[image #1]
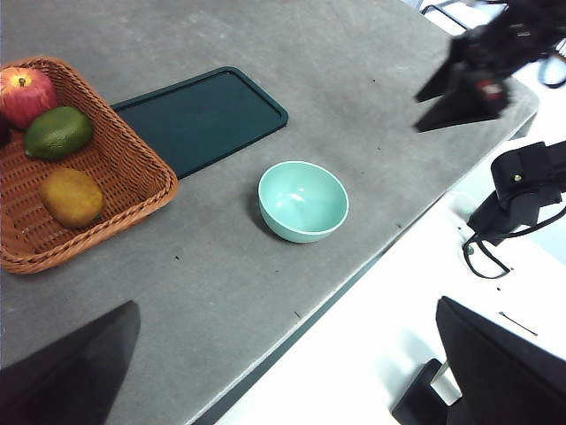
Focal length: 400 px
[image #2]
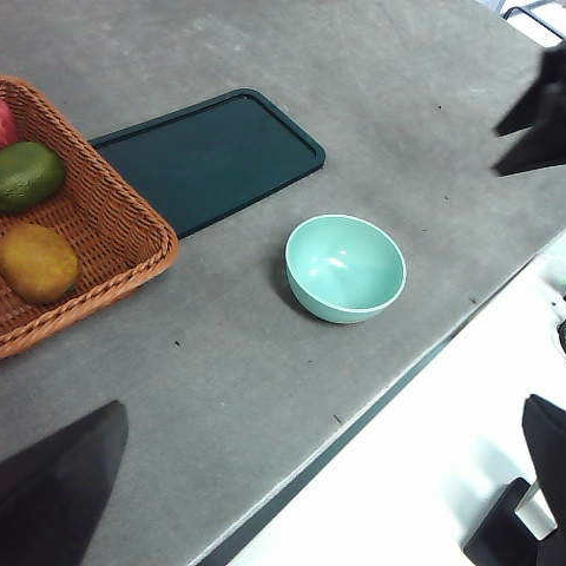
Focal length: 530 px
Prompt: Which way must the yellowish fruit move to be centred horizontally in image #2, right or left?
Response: right

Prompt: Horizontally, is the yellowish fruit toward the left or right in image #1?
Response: left

